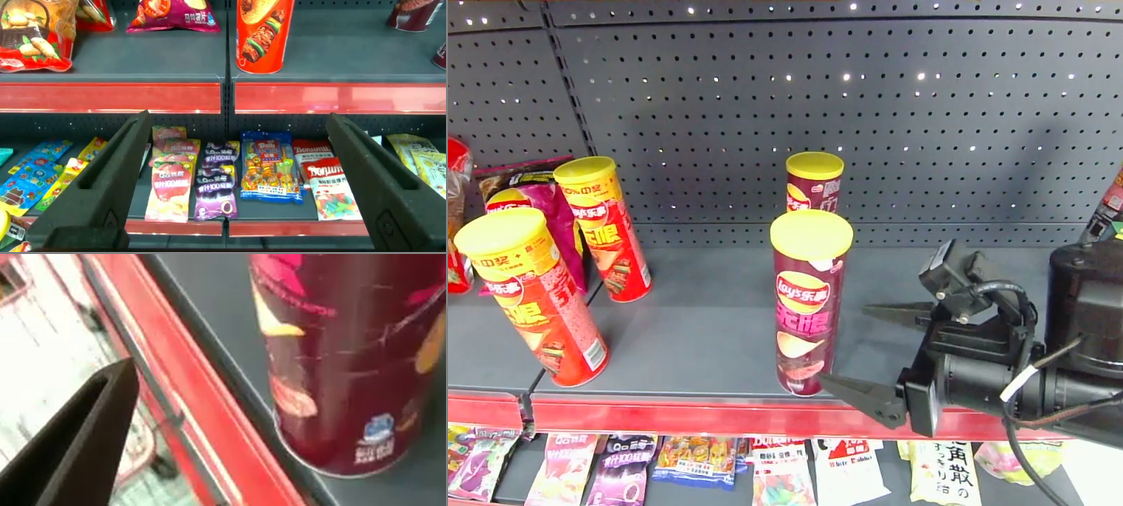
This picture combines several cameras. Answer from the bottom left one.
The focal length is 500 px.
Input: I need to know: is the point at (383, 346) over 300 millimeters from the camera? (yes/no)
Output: no
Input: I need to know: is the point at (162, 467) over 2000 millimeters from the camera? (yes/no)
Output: no
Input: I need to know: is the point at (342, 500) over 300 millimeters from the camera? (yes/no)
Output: no
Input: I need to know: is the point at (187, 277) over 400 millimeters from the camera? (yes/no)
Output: no
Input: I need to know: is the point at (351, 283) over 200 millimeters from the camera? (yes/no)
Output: no
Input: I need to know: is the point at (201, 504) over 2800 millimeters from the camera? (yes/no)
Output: no
